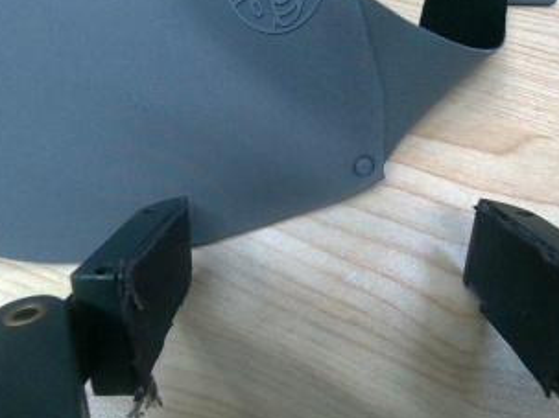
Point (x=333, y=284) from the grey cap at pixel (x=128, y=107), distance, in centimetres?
around 7.1 centimetres
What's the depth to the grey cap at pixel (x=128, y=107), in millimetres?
around 104 millimetres
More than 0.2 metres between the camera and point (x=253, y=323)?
no
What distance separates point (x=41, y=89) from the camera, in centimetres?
around 10.3 centimetres
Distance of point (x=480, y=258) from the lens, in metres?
around 0.085 metres
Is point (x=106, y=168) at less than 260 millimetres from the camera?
yes
